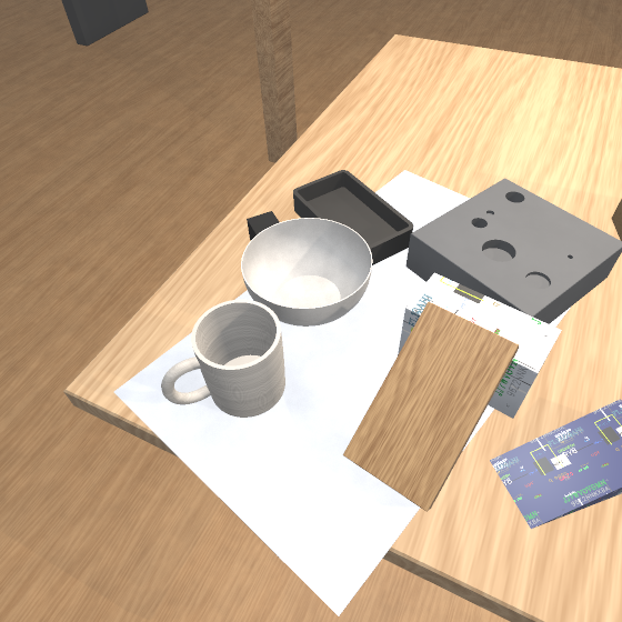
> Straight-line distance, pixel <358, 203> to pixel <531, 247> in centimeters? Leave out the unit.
21.0
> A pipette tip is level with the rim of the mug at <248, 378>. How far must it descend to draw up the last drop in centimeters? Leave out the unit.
7.2
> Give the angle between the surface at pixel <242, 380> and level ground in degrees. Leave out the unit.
89
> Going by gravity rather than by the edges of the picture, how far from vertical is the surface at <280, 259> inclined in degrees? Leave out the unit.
37
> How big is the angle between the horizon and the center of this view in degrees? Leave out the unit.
49
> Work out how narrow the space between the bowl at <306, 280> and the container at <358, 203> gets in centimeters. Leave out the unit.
1.2
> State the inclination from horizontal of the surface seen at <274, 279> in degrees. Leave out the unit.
41
